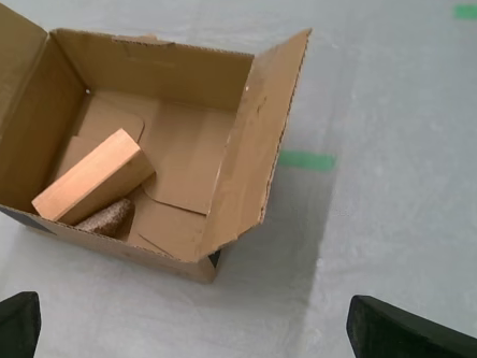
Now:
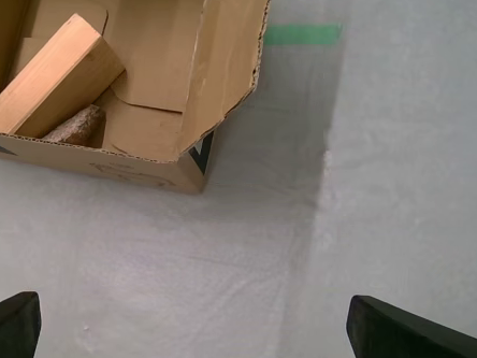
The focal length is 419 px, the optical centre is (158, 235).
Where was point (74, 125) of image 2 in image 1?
[109, 215]
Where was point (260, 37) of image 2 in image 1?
[268, 183]
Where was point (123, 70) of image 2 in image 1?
[153, 172]
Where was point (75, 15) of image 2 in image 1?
[121, 130]
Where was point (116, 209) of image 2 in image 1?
[136, 289]
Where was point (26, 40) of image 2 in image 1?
[73, 138]
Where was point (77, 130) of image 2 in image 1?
[112, 220]
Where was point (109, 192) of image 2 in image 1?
[131, 274]
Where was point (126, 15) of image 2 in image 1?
[159, 128]
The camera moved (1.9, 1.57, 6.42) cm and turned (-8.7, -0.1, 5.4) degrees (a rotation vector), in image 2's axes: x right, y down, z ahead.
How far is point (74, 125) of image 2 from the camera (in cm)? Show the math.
Same point in image 1: (109, 215)
Lens distortion: small
Without the rotation = (109, 215) rotated by (8.7, 0.1, -5.4) degrees = (104, 155)
Disparity in x = 104 - 74 = 30 px
Pixels from centre = 104 - 158 = -54 px
Depth = (focal length · move right - pixels from centre · move ahead) / disparity = (419 · 1.9 - (-54) · 6.42) / 30 = (796.1 - (-346.68)) / 30 = 1142.78 / 30 = 38.1 cm
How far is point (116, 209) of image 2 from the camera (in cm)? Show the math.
Same point in image 1: (136, 289)
Lens distortion: small
Without the rotation = (136, 289) rotated by (8.7, 0.1, -5.4) degrees = (139, 227)
Disparity in x = 139 - 116 = 23 px
Pixels from centre = 139 - 158 = -19 px
Depth = (focal length · move right - pixels from centre · move ahead) / disparity = (419 · 1.9 - (-19) · 6.42) / 23 = (796.1 - (-121.98)) / 23 = 918.08 / 23 = 39.9 cm
